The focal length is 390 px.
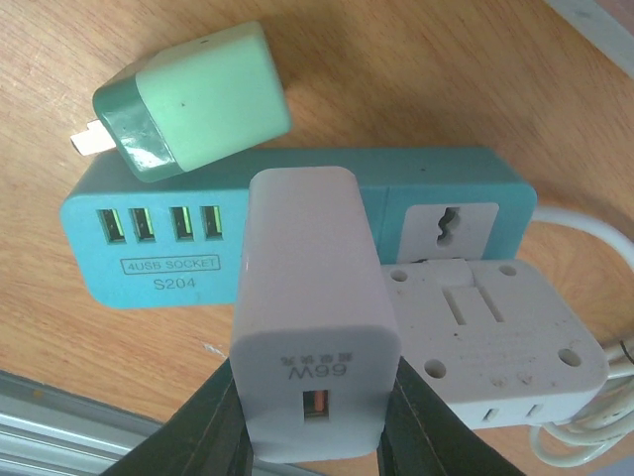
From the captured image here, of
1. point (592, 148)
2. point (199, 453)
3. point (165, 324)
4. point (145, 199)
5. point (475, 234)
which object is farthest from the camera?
point (165, 324)

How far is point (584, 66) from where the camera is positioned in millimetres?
140

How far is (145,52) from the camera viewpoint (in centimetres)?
12.2

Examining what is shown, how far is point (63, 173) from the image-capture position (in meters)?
0.141

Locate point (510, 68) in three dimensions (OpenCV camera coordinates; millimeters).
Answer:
(70, -59, 138)

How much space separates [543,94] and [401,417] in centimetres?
13.4

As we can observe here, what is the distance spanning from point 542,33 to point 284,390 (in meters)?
0.142

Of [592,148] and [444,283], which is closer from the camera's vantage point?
[444,283]

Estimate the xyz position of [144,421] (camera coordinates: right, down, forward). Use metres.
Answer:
(-0.108, 0.118, 0.245)

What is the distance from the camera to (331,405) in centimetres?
7.3

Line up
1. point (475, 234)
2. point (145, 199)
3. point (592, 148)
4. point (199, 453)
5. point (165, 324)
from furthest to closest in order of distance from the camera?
point (165, 324)
point (592, 148)
point (475, 234)
point (145, 199)
point (199, 453)

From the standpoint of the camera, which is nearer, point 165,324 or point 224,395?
point 224,395

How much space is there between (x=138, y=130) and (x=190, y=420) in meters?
0.069

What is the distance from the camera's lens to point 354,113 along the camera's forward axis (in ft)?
0.462

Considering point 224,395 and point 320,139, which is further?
point 320,139

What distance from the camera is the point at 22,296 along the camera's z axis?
17.1cm

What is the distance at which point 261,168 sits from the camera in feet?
0.430

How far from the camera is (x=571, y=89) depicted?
145mm

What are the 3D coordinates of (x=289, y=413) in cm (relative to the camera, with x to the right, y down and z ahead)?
(-0.5, 3.4, 7.4)

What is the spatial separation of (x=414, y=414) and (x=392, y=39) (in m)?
0.114

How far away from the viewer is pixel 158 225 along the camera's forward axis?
0.123 meters

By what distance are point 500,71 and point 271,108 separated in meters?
0.091

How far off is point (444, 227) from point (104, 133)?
11.4 cm
